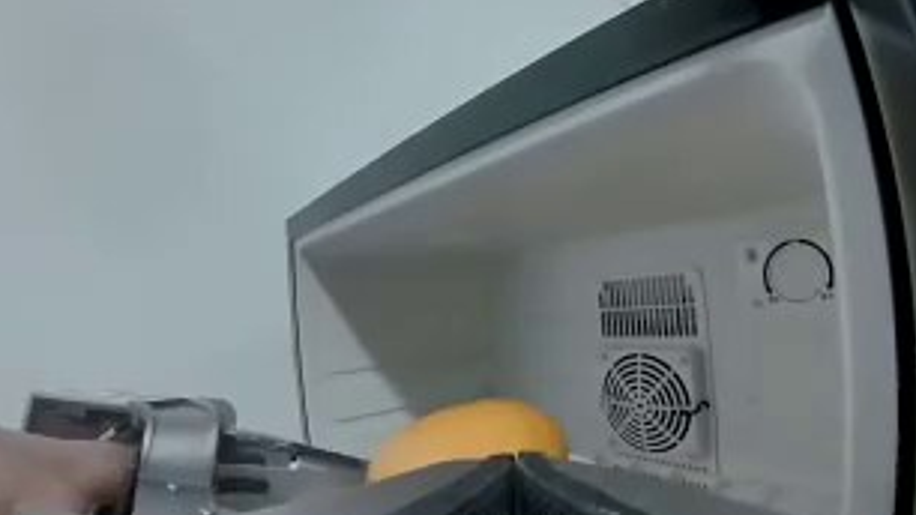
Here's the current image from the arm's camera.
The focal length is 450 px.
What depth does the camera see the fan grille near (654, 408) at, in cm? About 31.3 centimetres
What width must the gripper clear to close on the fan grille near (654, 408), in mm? About 78 millimetres
